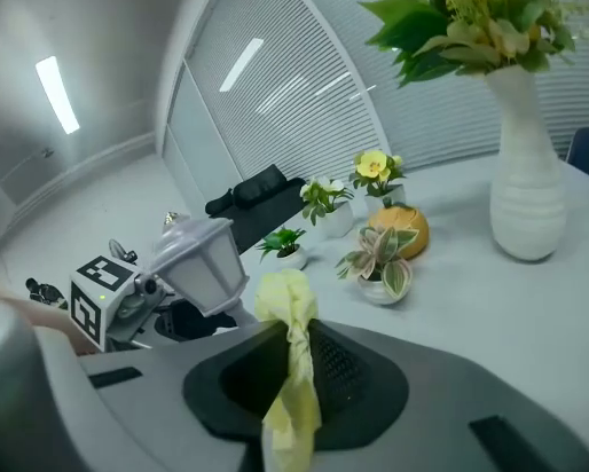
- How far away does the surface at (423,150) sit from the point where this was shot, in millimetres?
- 552 millimetres.
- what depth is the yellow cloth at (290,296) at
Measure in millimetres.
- 105 millimetres.
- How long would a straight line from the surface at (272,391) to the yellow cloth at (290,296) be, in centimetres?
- 5.9 centimetres.
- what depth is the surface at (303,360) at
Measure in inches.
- 3.9 inches.
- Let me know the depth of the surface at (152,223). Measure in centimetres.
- 256.6 centimetres.
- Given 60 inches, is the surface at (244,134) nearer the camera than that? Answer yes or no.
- Yes.
